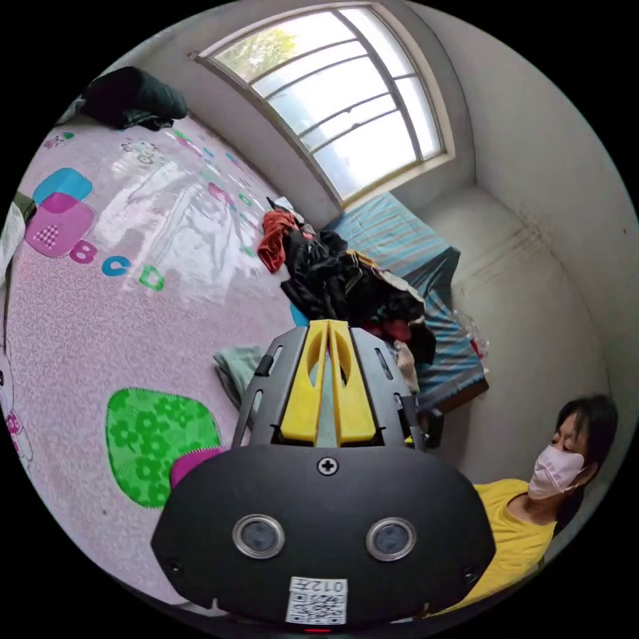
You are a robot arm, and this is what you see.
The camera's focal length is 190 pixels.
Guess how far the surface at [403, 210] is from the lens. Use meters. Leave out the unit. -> 1.77
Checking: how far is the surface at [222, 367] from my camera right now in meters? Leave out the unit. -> 0.28
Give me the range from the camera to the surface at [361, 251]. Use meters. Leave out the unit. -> 1.83
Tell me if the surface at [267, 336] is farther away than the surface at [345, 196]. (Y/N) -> N
